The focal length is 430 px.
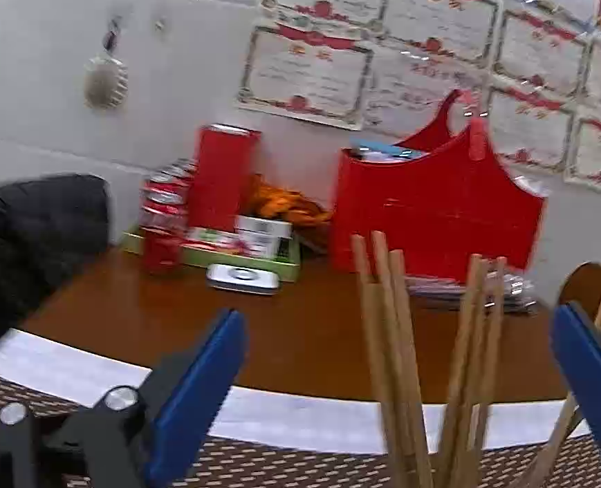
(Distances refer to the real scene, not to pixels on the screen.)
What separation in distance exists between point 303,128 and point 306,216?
20.5cm

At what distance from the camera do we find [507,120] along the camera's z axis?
0.884 meters

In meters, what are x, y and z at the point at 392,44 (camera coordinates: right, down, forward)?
(0.186, -0.429, 0.831)

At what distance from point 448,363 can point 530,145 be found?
2.175 feet

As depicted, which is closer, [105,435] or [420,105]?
[105,435]

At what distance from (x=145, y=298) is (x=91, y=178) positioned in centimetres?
28.8

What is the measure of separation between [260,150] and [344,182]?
9.01 inches

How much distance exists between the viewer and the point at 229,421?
1.193 ft

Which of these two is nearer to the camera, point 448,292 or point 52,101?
point 448,292

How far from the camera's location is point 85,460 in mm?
66

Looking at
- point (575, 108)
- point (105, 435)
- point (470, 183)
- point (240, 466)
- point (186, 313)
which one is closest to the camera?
point (105, 435)

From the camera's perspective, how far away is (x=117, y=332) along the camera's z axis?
456mm

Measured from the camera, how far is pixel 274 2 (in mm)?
802

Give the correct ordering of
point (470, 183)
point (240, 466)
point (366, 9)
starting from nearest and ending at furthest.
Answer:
point (240, 466)
point (470, 183)
point (366, 9)

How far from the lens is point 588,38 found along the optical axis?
0.808 meters

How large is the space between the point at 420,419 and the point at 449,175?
0.614 meters

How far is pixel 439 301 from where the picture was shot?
27.92 inches

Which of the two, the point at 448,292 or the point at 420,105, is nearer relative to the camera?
the point at 448,292

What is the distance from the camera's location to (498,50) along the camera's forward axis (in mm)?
829

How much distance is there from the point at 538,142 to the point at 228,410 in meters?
0.923

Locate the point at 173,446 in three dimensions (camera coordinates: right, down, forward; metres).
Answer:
(-0.028, 0.042, 0.080)

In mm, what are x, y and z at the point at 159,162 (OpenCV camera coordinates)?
(-322, -172, 908)

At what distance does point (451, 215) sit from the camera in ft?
2.433
